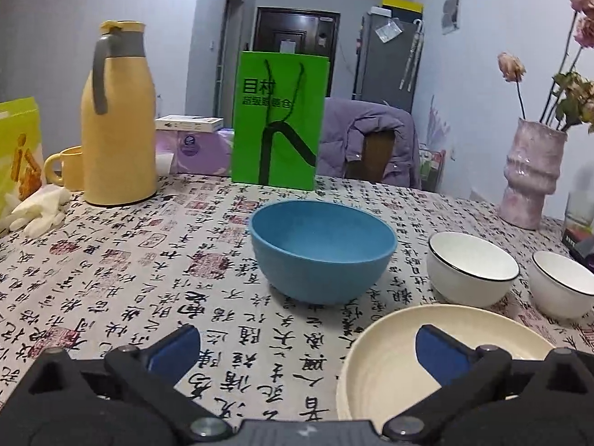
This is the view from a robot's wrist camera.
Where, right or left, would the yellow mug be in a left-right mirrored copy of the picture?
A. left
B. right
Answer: B.
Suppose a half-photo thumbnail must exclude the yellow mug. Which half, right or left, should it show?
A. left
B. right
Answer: B.
